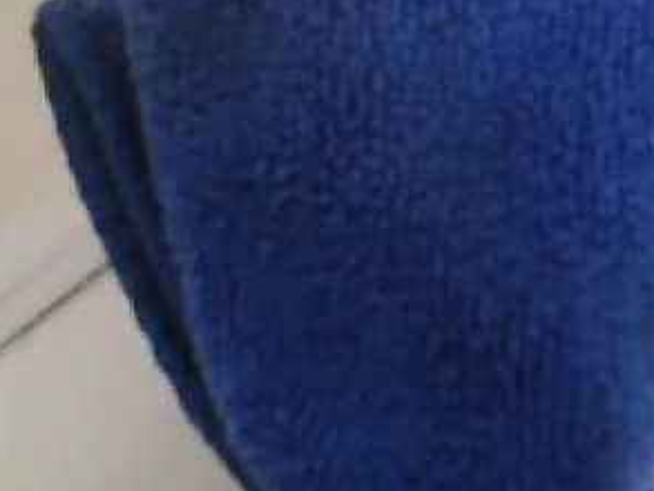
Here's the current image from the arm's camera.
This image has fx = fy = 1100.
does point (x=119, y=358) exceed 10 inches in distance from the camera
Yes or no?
no

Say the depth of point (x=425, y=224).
3.0 inches

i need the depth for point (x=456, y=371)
3.0 inches

